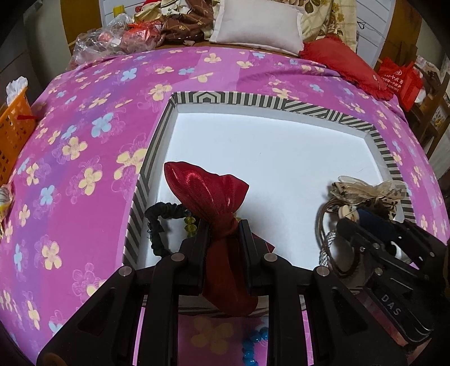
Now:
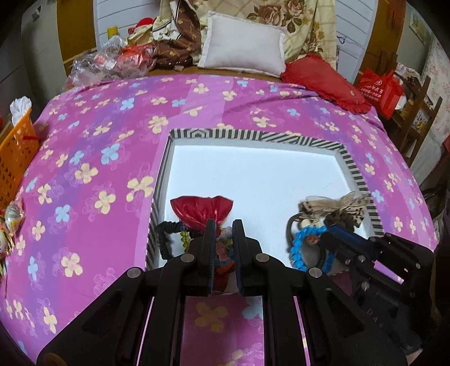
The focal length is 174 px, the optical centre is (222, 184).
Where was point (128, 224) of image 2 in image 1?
[112, 208]
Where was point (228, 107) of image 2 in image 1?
[244, 74]
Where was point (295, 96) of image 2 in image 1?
[317, 73]
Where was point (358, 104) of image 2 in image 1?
[380, 89]
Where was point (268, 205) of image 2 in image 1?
[294, 189]
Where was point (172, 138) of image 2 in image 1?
[175, 103]
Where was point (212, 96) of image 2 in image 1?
[225, 65]
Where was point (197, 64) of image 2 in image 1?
[209, 39]
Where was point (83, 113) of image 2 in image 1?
[82, 88]
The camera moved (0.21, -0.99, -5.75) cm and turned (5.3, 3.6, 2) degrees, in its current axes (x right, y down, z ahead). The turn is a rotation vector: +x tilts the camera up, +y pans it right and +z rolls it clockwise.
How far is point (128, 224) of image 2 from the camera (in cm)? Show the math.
Same point in image 1: (112, 208)
Lens distortion: too large to triangulate
Depth by eye ≈ 20.0 cm
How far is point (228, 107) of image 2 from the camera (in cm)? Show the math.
Same point in image 1: (244, 74)
Lens distortion: too large to triangulate
Depth by eye ≈ 34.9 cm
